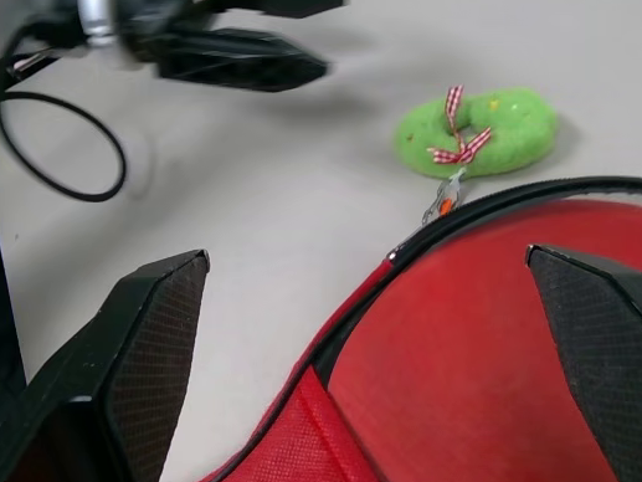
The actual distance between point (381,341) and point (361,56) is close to 0.208 m.
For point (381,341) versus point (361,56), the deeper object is point (361,56).
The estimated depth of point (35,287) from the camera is 0.300 m.
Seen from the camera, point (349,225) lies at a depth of 0.249 m.
